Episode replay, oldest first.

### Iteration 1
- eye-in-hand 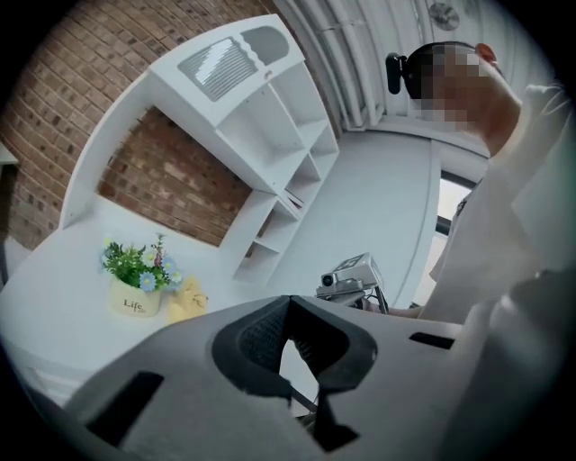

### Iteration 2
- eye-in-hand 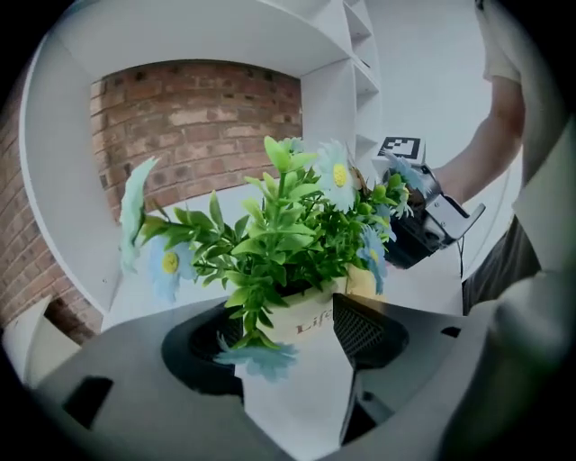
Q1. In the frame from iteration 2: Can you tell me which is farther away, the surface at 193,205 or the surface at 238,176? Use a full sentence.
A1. Between the surface at 193,205 and the surface at 238,176, the greater distance from the camera belongs to the surface at 238,176.

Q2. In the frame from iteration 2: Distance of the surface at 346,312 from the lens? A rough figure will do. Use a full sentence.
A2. The depth of the surface at 346,312 is 3 in.

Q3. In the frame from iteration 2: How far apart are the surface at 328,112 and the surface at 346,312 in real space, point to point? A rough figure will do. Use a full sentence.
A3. From the surface at 328,112 to the surface at 346,312 it is 22 in.

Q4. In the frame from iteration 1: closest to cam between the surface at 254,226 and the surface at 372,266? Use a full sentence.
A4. Checking the surface at 254,226 against the surface at 372,266, the one with less depth is the surface at 372,266.

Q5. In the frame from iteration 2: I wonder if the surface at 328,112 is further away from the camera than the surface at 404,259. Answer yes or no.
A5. yes

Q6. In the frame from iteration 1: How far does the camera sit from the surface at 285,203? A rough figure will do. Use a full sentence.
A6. The image puts the surface at 285,203 at a depth of 29 in.

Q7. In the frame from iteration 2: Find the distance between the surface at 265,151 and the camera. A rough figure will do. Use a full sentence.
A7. The camera's distance to the surface at 265,151 comes out to 20 in.

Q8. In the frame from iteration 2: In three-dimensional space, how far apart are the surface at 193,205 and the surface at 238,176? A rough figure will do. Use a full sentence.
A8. The direct distance between the surface at 193,205 and the surface at 238,176 works out to 8 in.

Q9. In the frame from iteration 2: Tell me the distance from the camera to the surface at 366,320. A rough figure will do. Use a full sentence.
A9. In camera coordinates, the surface at 366,320 has a depth of 2 in.

